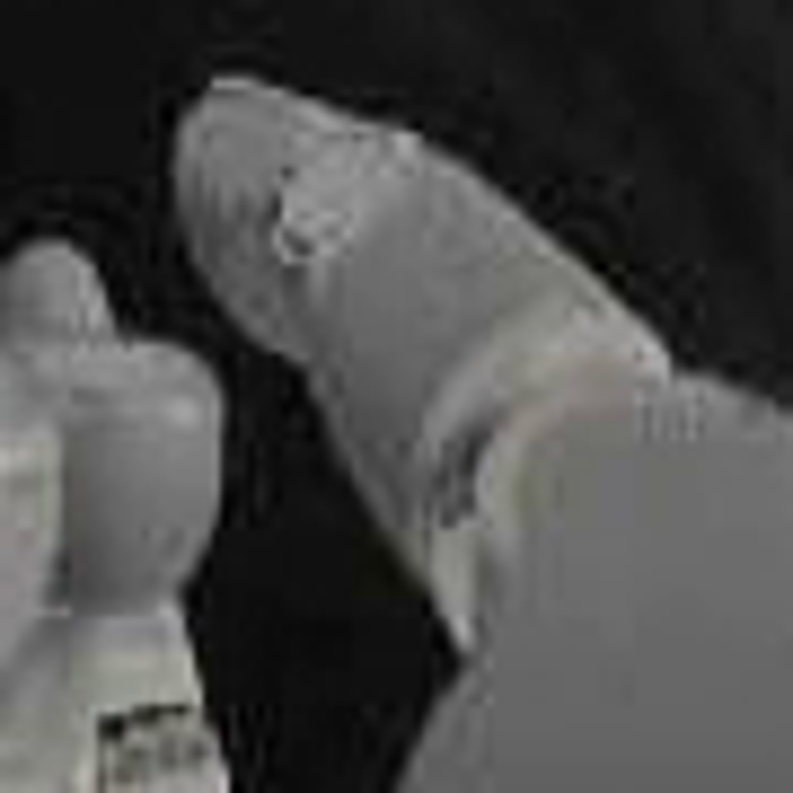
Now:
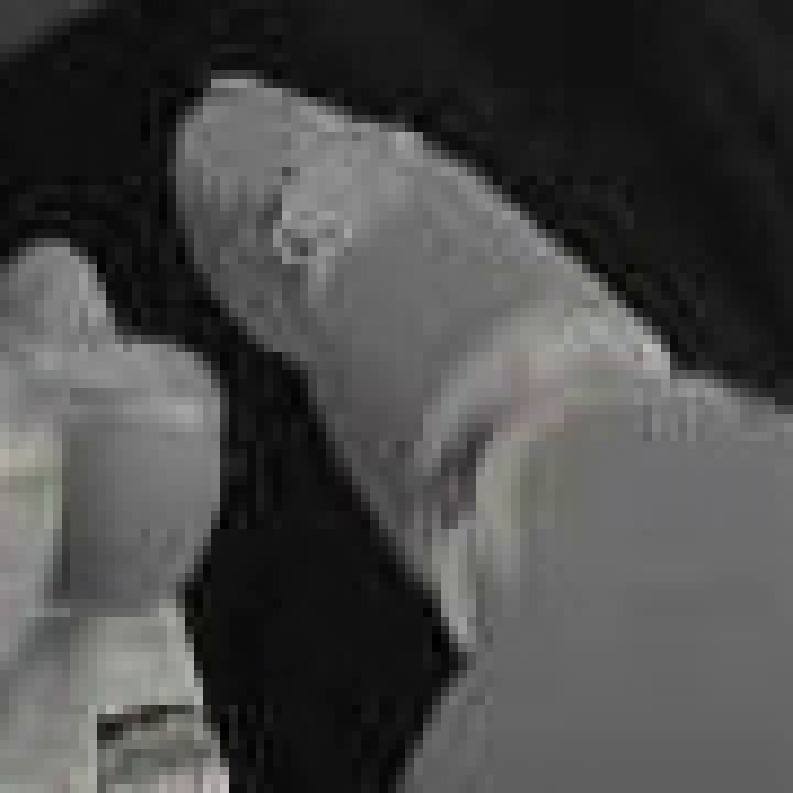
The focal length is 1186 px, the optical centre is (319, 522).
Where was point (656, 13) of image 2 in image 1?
out of view
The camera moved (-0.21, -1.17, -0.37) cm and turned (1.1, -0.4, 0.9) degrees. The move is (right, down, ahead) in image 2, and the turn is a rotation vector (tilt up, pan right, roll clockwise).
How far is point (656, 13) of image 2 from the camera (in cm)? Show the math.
Same point in image 1: out of view, so can't triangulate
Estimated depth ≈ 107.9 cm
